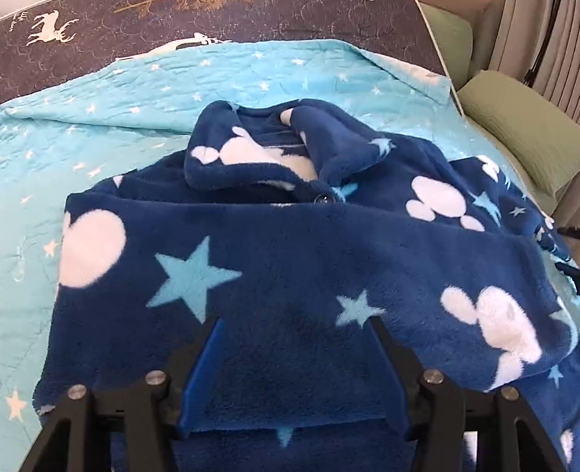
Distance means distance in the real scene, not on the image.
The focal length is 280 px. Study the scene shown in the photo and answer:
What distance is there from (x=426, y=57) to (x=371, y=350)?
947 millimetres

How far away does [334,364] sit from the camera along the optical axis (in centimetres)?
12.4

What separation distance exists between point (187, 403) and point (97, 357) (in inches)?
3.99

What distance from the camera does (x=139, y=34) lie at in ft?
1.745

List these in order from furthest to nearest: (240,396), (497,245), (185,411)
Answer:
(497,245) → (240,396) → (185,411)

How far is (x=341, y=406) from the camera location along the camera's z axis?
0.364ft

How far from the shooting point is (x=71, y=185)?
263 millimetres

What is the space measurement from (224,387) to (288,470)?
1.99 inches

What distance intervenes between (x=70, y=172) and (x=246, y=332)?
0.447 metres

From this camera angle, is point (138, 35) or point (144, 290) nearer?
point (144, 290)

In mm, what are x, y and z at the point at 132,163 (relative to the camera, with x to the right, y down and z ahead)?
(-185, -88, 289)

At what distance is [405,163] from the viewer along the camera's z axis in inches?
10.95

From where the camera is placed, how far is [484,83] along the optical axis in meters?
0.753

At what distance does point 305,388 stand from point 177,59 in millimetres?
656

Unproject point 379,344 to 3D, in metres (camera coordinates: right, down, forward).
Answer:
(0.032, 0.039, 0.092)

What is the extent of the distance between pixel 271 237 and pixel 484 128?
0.957 meters

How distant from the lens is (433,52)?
70.0cm

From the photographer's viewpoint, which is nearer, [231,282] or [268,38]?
[231,282]

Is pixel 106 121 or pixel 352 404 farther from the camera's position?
pixel 106 121

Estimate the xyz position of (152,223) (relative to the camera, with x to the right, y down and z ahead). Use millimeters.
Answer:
(-92, -9, 173)

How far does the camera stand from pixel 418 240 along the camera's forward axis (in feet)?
0.581

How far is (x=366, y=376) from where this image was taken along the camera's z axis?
0.120 m

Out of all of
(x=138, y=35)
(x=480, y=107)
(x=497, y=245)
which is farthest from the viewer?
(x=480, y=107)
